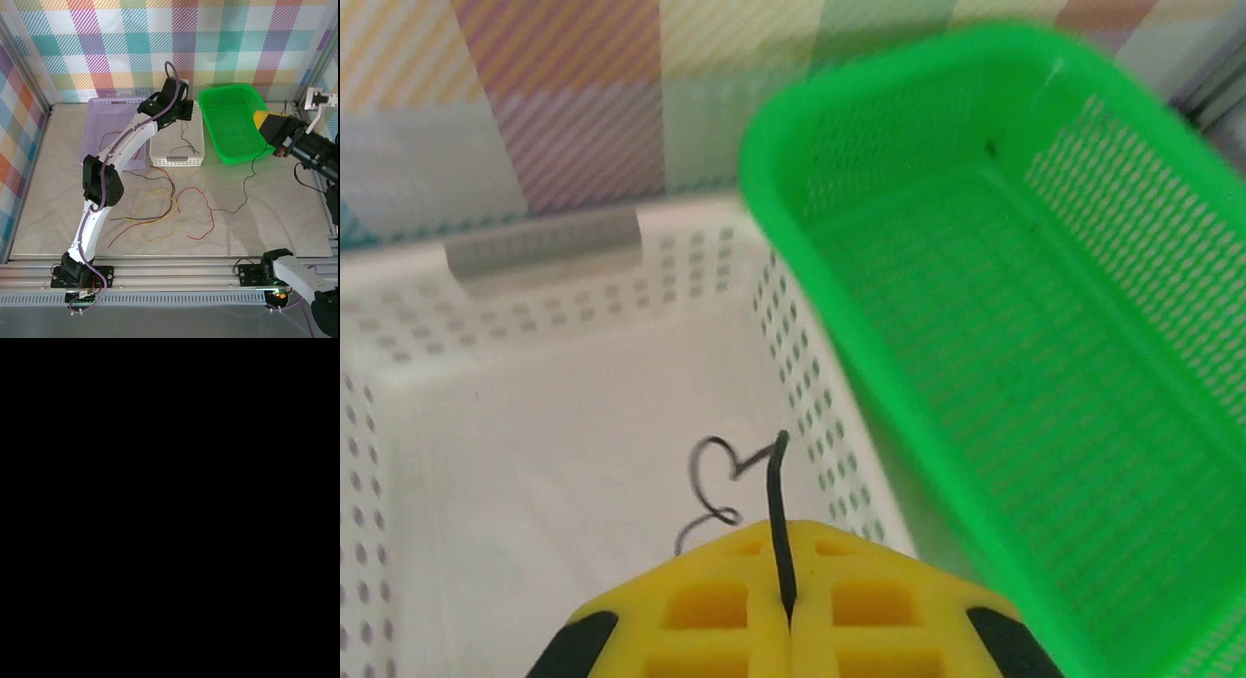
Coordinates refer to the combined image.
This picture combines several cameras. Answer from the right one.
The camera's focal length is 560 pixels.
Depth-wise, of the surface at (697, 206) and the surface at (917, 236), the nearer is the surface at (697, 206).
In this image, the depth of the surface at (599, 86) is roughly 28.8 cm.
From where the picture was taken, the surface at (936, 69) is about 31.2 cm away.
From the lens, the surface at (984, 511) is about 20.9 cm away.
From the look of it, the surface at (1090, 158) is 36.7 cm from the camera.
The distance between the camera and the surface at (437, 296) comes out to 23.9 cm.
